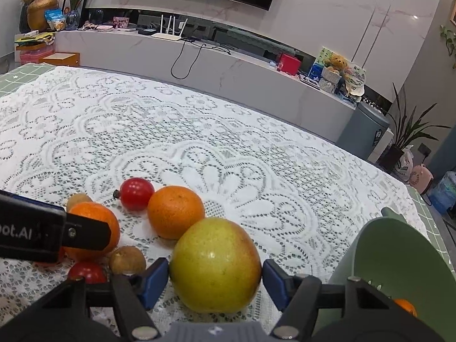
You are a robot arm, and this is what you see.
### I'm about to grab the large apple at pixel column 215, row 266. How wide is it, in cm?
5.3 centimeters

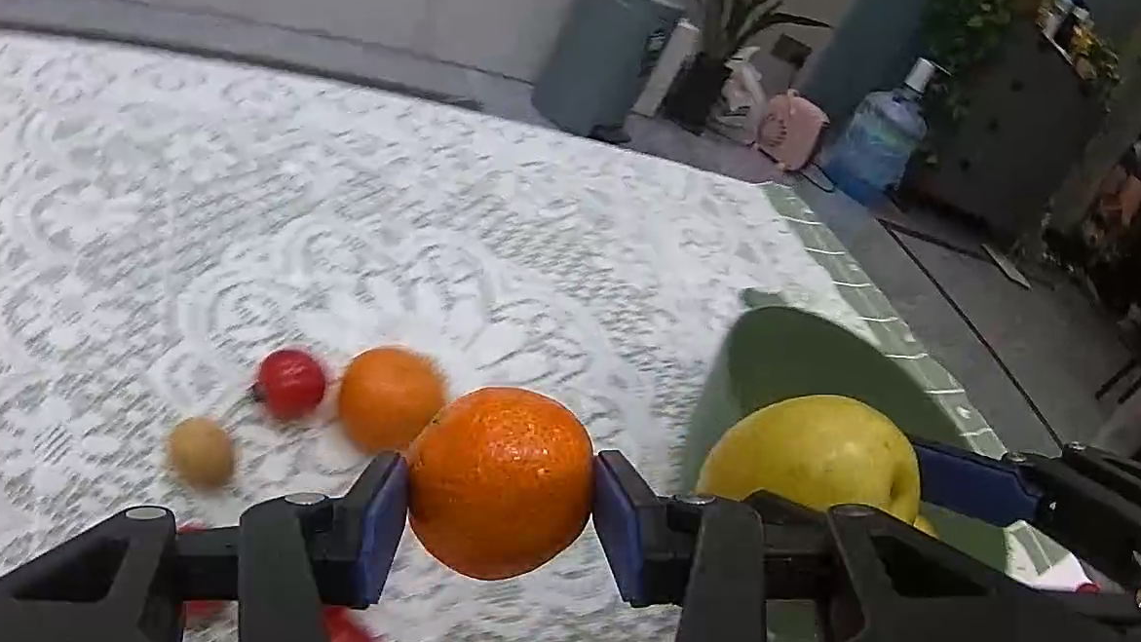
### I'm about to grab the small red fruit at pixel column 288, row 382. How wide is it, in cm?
3.0 centimeters

